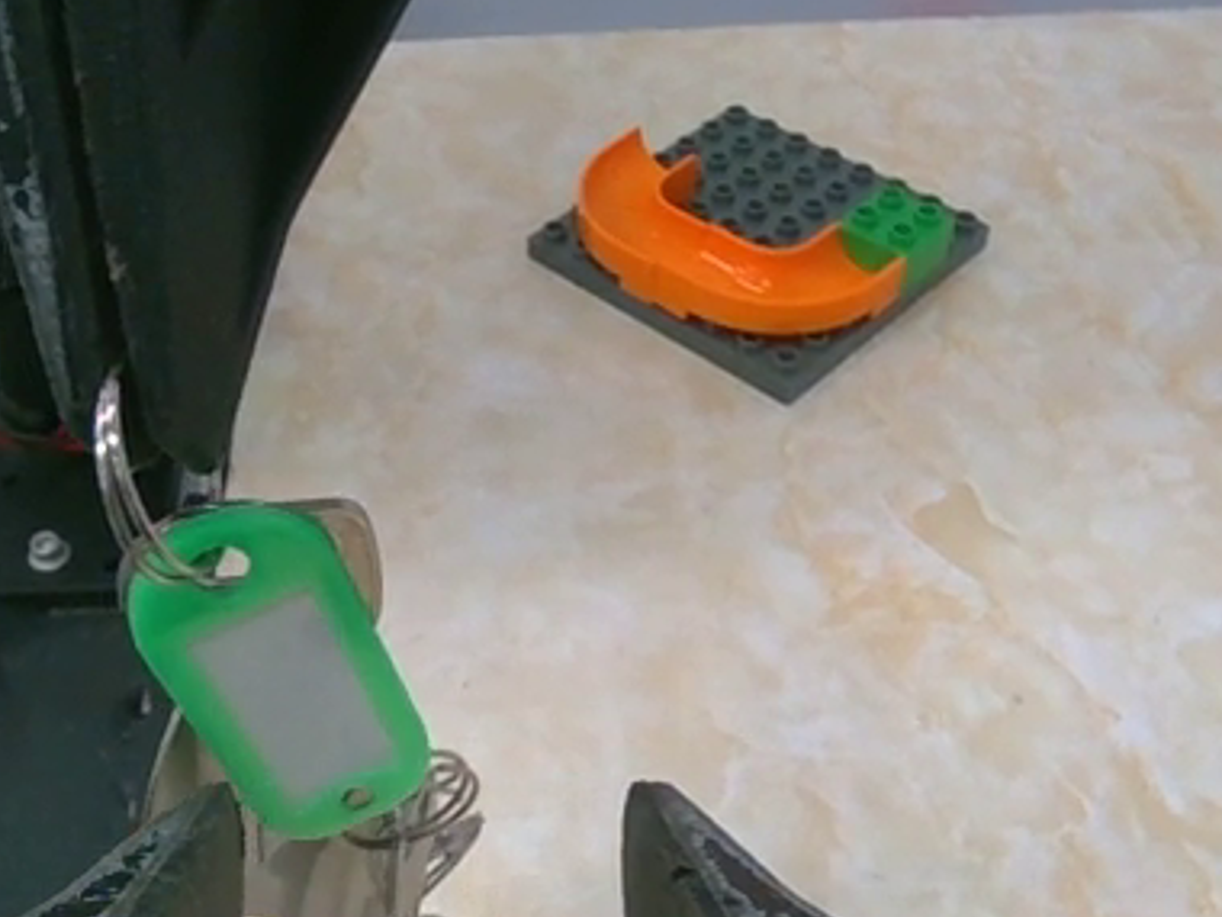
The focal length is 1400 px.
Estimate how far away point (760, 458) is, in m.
0.476
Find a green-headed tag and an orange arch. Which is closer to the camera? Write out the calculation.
Green-headed tag: at (281, 667), depth ≈ 14.3 cm
Orange arch: at (747, 262), depth ≈ 50.0 cm
Depths: 14.3 < 50.0
Closer to the camera: green-headed tag
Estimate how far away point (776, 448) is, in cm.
47.8
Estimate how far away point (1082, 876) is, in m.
0.373
